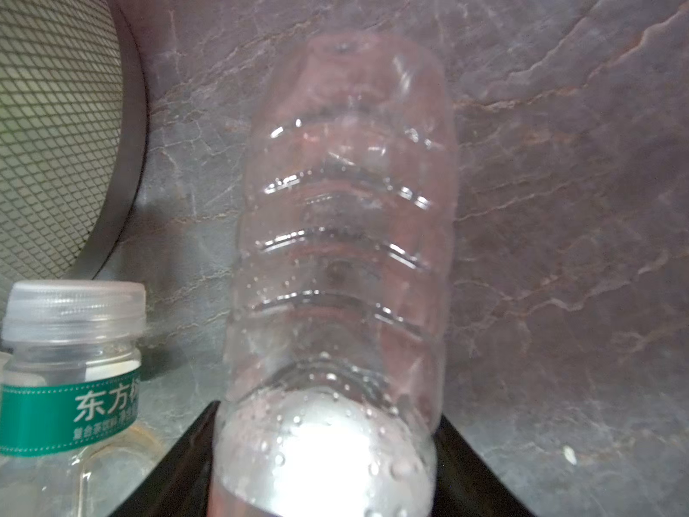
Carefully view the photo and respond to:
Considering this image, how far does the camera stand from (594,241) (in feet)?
0.424

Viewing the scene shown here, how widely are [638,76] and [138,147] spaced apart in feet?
0.728

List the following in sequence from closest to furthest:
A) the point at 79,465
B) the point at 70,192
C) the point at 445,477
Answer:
1. the point at 445,477
2. the point at 70,192
3. the point at 79,465

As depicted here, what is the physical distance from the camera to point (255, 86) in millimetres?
133

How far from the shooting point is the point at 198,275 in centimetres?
12.8

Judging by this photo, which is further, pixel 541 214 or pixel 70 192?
pixel 541 214

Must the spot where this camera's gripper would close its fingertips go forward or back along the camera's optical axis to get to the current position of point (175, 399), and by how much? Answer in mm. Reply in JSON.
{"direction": "forward", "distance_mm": 30}

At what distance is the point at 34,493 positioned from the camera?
0.122m

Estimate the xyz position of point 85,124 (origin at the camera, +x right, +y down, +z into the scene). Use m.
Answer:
(-0.100, -0.048, 0.101)

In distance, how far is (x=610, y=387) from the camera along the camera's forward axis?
12.6 cm

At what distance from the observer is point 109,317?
93mm

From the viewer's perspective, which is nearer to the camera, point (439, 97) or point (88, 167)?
point (88, 167)

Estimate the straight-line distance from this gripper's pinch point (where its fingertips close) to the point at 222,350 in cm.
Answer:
5.4

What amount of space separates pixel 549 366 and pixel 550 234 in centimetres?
5.0

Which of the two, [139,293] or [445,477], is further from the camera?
[139,293]

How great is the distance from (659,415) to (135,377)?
0.655 ft

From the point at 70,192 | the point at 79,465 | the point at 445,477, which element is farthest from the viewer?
the point at 79,465

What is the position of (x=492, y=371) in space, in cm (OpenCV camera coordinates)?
(5.9, 4.3, 12.6)

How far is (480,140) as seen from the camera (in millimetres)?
132

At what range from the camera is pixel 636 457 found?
0.409 feet

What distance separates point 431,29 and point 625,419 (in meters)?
0.170

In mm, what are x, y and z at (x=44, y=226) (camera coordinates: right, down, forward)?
(-113, -11, 97)

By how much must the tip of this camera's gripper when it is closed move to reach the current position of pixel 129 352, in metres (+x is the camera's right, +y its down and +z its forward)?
(-0.068, -0.016, 0.005)

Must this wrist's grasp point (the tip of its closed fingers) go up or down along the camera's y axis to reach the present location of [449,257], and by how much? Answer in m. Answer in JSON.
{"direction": "up", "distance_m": 0.049}

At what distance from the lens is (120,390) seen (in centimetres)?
9.5

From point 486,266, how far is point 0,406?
0.177 metres

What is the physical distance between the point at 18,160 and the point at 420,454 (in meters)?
0.142
